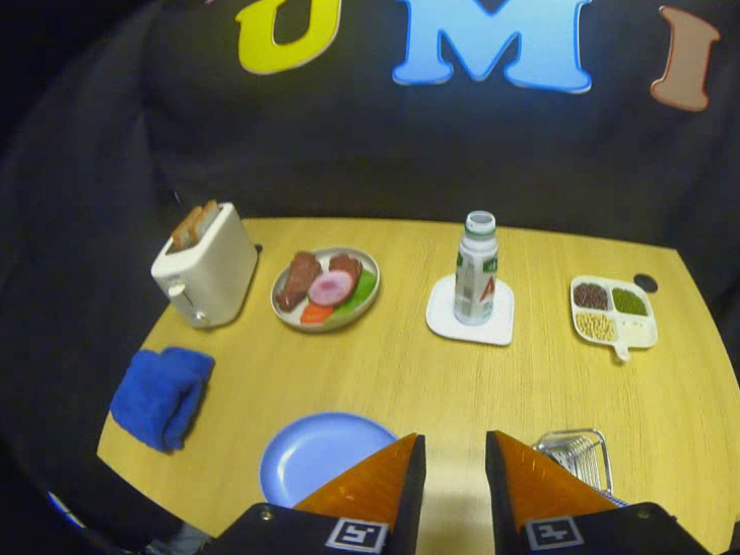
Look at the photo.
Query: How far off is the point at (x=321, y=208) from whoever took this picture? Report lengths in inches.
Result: 32.1
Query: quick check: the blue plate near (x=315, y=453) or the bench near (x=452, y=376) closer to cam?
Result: blue plate
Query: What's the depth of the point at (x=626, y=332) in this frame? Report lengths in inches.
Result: 16.0
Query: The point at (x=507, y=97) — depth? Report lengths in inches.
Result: 19.3
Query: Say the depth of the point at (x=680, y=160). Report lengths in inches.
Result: 16.0
